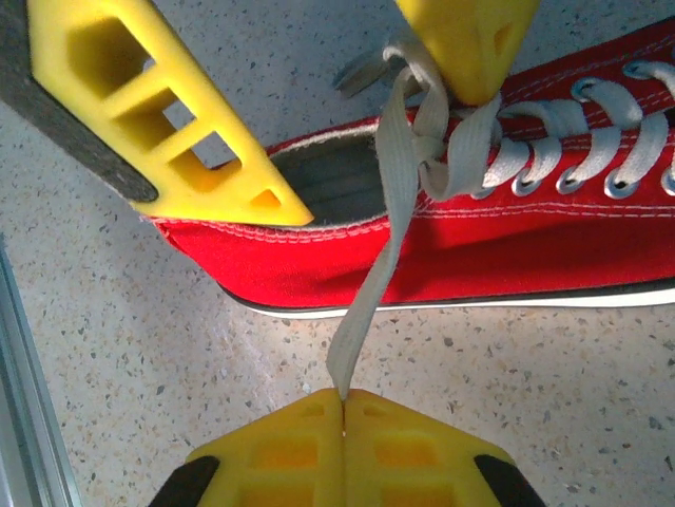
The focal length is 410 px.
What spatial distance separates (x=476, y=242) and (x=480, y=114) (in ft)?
0.161

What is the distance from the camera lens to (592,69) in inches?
4.95

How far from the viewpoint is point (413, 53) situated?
11.0cm

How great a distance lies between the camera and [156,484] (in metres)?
0.188

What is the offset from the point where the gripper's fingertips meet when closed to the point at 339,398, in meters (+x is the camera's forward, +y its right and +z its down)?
(-0.009, -0.001, -0.006)

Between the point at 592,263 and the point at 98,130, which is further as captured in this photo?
the point at 592,263

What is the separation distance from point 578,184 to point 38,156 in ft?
1.008

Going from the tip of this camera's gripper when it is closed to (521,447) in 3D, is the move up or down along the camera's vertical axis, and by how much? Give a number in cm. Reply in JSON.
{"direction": "down", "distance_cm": 3.3}

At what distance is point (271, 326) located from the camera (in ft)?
0.616

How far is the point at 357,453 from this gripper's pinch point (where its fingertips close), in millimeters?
29

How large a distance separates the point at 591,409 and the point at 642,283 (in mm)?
50

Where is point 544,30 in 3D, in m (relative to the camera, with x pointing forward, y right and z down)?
(0.178, 0.090, -0.099)

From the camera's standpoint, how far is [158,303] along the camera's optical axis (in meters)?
0.210

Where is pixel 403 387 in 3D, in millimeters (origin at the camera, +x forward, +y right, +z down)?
(164, 26, 51)

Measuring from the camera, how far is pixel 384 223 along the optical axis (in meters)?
0.119

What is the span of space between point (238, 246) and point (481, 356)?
0.099 metres

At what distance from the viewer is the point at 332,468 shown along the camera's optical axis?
0.060 m

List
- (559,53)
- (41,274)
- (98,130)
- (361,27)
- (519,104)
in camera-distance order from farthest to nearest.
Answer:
(41,274), (361,27), (559,53), (519,104), (98,130)

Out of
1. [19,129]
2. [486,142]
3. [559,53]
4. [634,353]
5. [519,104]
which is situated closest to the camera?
[486,142]

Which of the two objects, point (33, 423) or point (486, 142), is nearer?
point (486, 142)

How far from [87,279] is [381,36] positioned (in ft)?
0.671

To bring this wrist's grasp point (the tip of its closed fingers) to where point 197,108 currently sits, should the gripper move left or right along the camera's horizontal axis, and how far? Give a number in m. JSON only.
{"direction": "left", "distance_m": 0.026}

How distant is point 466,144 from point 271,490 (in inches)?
3.00

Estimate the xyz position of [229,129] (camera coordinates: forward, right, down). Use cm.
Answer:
(7.5, -2.0, -2.3)

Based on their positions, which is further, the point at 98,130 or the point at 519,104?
the point at 519,104

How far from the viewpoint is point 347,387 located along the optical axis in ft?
0.279

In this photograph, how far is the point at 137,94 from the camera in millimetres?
67
